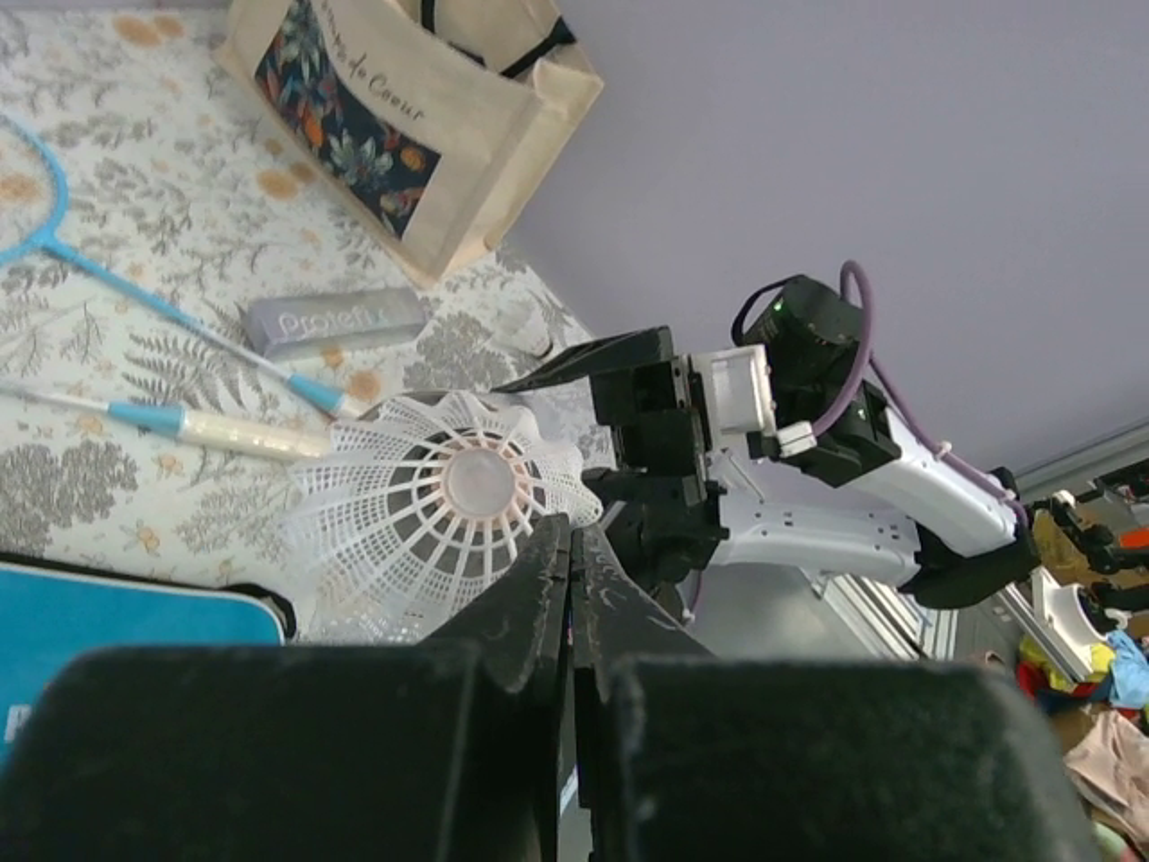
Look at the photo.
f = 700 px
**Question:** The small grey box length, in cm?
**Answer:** 17.0 cm

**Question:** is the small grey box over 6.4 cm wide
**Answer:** no

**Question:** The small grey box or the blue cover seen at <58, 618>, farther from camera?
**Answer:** the small grey box

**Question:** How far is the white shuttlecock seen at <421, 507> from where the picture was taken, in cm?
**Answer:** 18.0 cm

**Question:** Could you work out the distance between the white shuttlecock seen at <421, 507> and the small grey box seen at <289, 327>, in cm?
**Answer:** 48.6 cm

